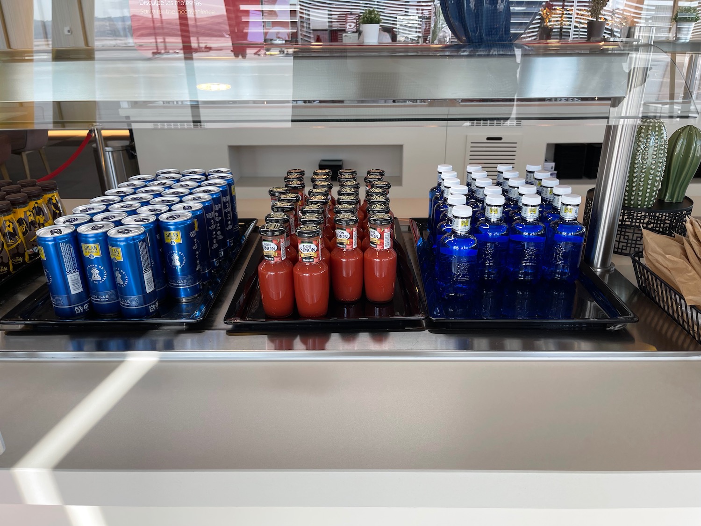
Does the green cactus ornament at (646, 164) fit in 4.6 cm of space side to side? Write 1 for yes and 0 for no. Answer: 0
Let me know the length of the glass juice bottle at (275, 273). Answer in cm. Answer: 15.1 cm
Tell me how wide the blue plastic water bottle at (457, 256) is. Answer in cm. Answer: 6.6 cm
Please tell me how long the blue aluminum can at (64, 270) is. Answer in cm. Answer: 15.1 cm
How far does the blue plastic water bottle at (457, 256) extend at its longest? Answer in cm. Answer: 15.3 cm
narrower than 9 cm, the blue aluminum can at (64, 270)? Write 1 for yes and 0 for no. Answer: 1
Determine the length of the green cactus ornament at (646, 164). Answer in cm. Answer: 17.3 cm
